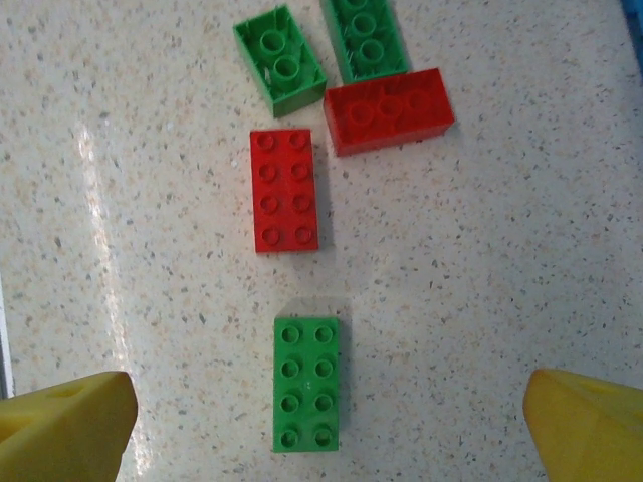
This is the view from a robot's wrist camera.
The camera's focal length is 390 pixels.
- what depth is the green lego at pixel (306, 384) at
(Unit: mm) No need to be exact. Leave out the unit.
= 190
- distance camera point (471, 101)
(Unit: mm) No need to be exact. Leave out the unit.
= 235
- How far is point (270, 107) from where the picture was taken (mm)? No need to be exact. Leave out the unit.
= 208
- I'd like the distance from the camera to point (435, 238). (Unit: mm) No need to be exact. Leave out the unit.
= 223
